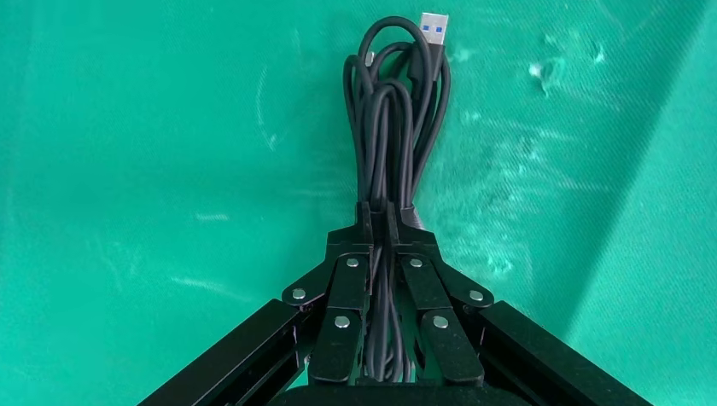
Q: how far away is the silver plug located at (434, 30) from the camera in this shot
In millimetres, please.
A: approx. 169 millimetres
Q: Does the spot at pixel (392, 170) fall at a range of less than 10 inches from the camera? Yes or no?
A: yes
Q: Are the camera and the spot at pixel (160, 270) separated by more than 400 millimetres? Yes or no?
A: no
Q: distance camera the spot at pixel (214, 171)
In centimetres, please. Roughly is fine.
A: approx. 20 centimetres
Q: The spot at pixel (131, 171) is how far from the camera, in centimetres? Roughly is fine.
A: approx. 21 centimetres
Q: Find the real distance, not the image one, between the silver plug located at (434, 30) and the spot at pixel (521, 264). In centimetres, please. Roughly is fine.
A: approx. 12 centimetres
